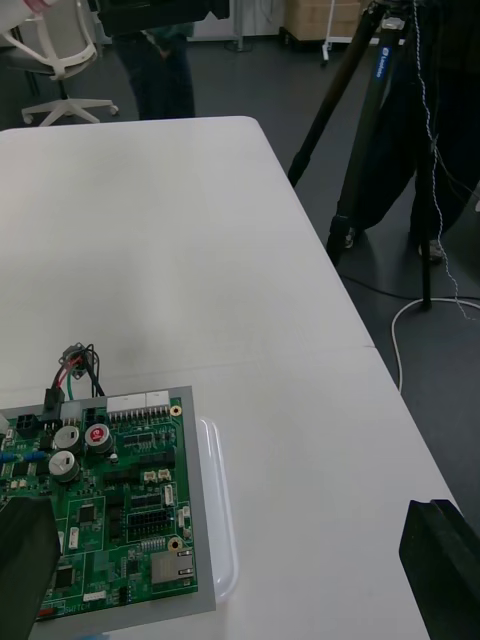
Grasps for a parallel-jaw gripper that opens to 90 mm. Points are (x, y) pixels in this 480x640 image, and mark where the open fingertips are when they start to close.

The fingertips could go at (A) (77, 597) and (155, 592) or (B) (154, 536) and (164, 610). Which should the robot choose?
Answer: B

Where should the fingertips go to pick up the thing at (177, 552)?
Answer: [[173, 534], [178, 604]]

